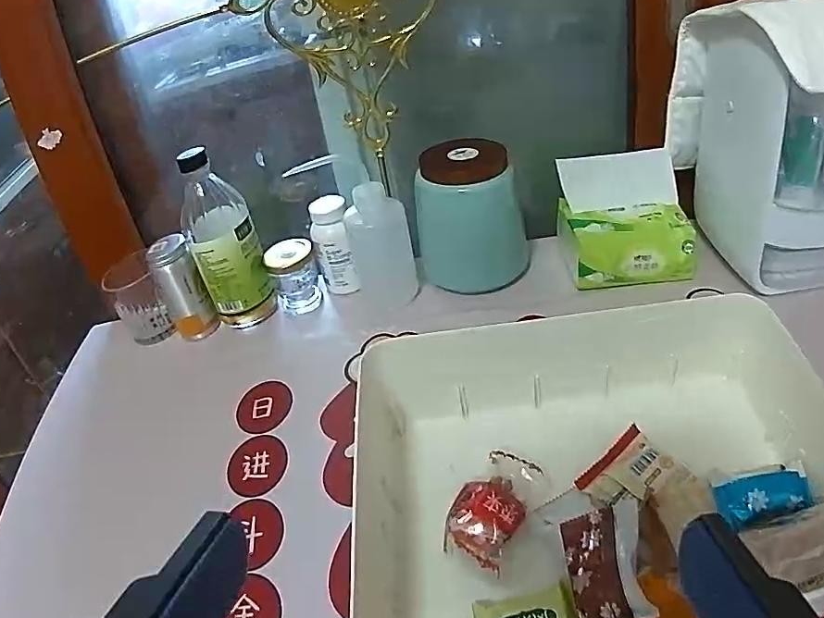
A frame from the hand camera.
Which of the teal canister or the brown snowflake packet located at (595,562) would a right-to-left scan of the image pass over first? the brown snowflake packet
Rotate this image 180 degrees: would the teal canister then appear lower than the brown snowflake packet located at (595,562)? yes
If the hand sits mid-frame, which side of it, left or right, has less room to spare because of the green tissue box located at (628,247)? right
Should a gripper that must stay clear of the teal canister avoid moving right from the brown snowflake packet located at (595,562), as seen by the camera? no
